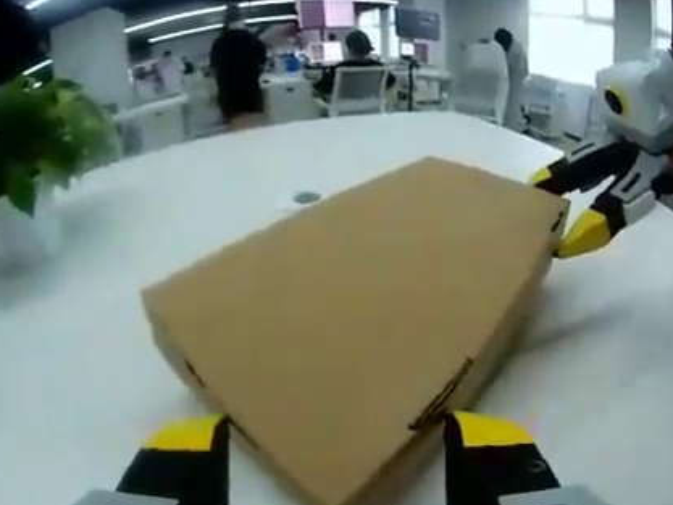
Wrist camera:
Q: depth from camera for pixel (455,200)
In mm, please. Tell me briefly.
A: Approximately 235 millimeters.
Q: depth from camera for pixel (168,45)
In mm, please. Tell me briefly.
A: Approximately 4614 millimeters.
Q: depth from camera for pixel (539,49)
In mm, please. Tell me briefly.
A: Approximately 3904 millimeters.
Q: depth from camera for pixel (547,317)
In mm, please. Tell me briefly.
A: Approximately 257 millimeters.
